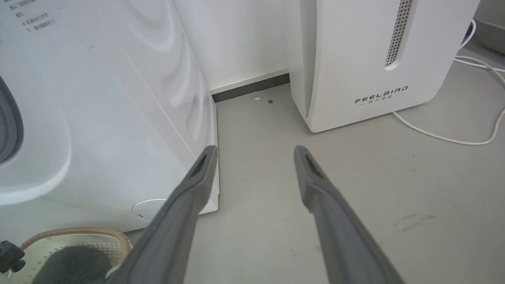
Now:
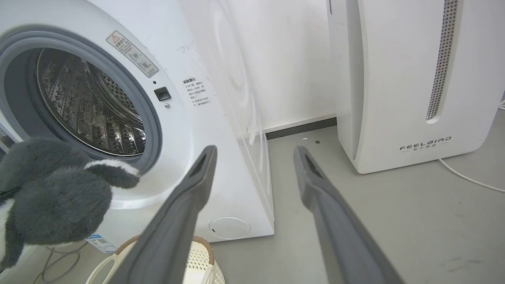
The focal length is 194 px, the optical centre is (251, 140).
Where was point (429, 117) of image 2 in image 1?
[388, 63]
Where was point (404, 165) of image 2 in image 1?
[358, 121]
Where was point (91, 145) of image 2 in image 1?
out of view
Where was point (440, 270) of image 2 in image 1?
[394, 230]
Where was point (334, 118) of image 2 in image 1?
[287, 74]
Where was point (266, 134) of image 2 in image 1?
[213, 96]
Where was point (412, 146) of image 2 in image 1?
[367, 99]
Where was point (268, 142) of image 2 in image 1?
[216, 105]
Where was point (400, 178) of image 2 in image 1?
[354, 134]
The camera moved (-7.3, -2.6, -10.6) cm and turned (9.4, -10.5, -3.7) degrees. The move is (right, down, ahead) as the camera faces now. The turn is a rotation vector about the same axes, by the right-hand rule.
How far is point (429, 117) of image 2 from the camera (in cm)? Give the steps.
Match in image 1: (388, 63)
Lens distortion: too large to triangulate
Depth by eye: about 49.7 cm
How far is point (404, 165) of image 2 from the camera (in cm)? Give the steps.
Match in image 1: (358, 121)
Lens distortion: small
Corrected for the turn = (358, 121) rotated by (-9.4, 10.5, 3.7) degrees = (410, 162)
Shift in x = 410 - 404 = 6 px, too small to triangulate
Depth by eye: about 61.1 cm
